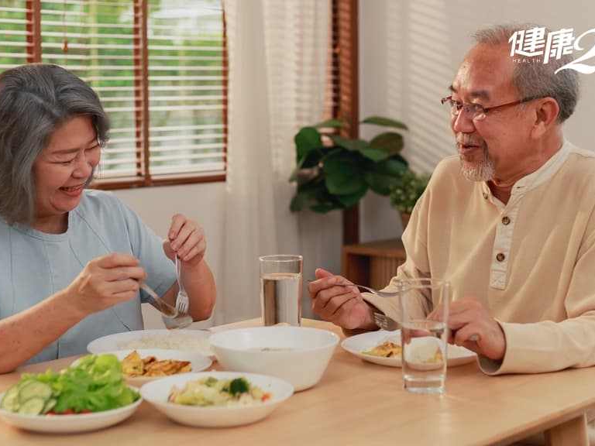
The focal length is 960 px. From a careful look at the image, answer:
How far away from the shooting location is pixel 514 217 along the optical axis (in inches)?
83.3

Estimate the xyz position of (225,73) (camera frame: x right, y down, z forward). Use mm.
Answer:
(-325, -679, 4334)

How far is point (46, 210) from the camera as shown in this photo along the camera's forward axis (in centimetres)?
210

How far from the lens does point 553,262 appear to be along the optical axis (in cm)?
205

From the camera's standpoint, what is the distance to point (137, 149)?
159 inches

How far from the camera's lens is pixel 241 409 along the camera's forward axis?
4.46 ft

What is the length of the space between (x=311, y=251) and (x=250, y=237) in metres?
0.48

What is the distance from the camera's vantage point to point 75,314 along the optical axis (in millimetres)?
1691

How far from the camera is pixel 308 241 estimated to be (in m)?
4.61

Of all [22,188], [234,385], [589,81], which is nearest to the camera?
[234,385]

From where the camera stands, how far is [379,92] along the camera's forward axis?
4.64 meters

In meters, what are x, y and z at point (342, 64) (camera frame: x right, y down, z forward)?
(0.22, -0.78, 4.70)

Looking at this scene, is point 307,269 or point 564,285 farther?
point 307,269

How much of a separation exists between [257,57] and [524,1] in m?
1.15

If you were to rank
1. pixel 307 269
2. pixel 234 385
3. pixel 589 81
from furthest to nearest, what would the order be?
pixel 307 269 → pixel 589 81 → pixel 234 385

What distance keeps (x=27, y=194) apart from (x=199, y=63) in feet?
7.61

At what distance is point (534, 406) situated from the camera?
59.4 inches

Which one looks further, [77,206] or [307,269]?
[307,269]

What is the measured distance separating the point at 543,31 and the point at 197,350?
1061 mm

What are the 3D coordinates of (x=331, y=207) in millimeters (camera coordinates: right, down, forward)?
(158, -73, 4392)

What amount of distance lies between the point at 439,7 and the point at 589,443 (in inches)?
116

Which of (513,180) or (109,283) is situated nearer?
(109,283)

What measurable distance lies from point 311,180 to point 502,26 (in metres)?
2.29
